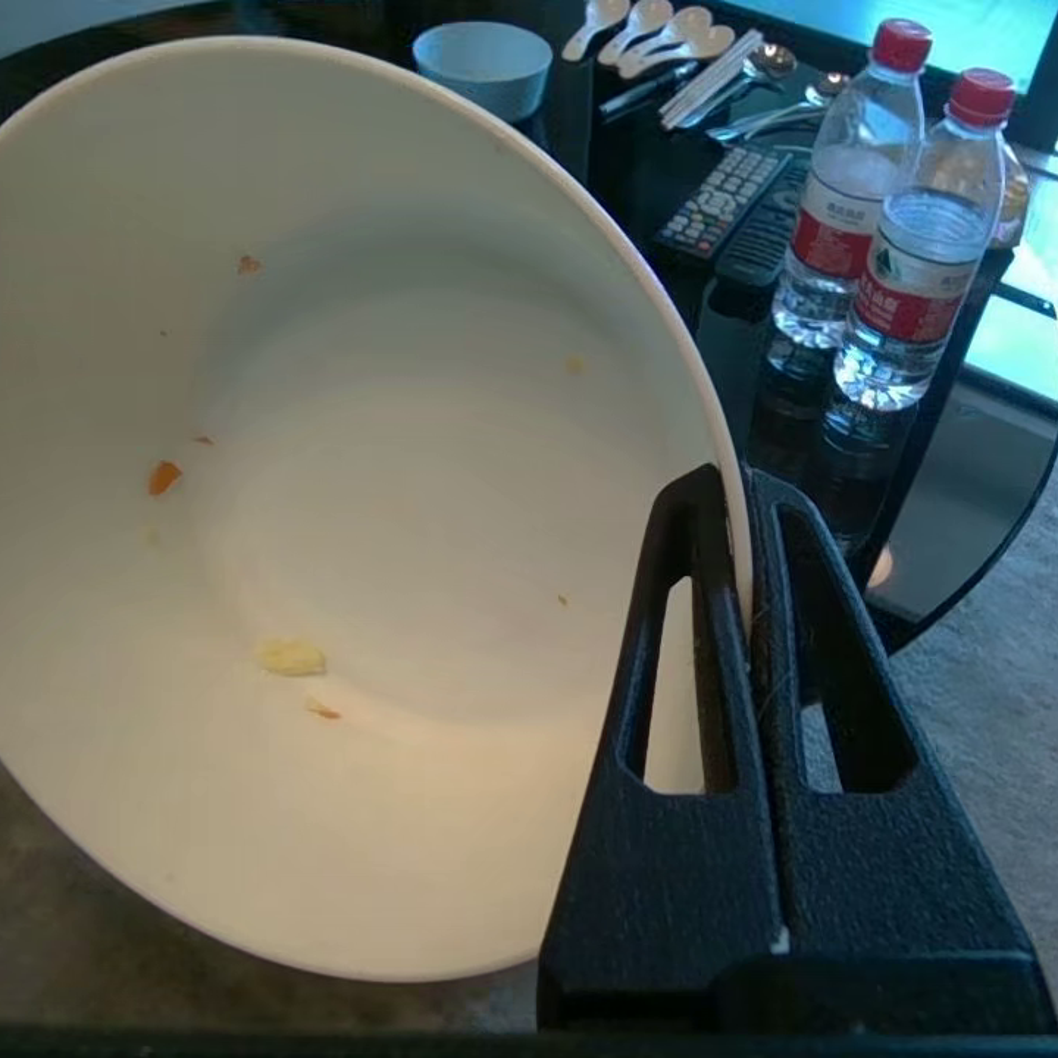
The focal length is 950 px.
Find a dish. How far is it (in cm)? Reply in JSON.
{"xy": [300, 485], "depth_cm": 17.2}
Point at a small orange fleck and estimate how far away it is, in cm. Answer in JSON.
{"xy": [165, 478], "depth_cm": 16.5}
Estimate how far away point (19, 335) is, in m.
0.139
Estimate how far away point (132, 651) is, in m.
0.158
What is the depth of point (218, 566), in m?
0.171
